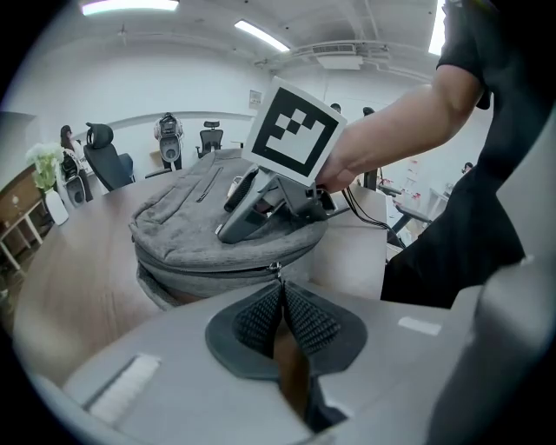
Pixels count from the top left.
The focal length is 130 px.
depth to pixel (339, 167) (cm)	13
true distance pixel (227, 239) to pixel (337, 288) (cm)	15
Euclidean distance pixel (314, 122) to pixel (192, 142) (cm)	354
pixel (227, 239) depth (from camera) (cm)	16
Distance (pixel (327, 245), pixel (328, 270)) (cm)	5
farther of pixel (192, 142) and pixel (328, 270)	pixel (192, 142)
